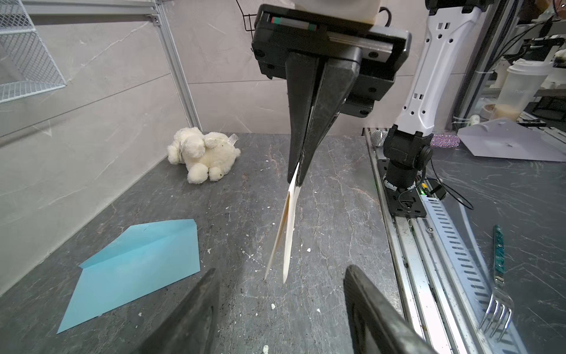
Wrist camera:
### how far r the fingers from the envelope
42.8 cm

